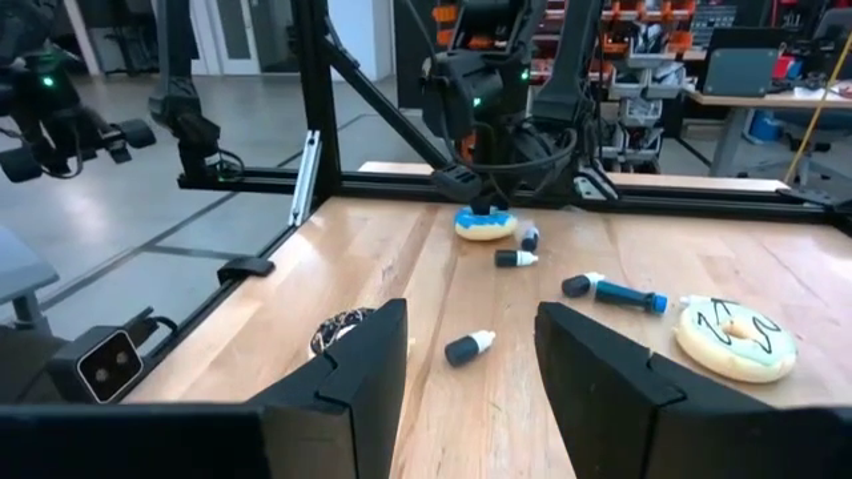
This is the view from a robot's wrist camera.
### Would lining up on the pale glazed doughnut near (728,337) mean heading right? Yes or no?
yes

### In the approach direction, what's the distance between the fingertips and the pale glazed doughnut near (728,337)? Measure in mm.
About 198 millimeters along the axis.

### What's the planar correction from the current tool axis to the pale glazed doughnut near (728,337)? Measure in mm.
It's 230 millimeters to the right and 136 millimeters down.

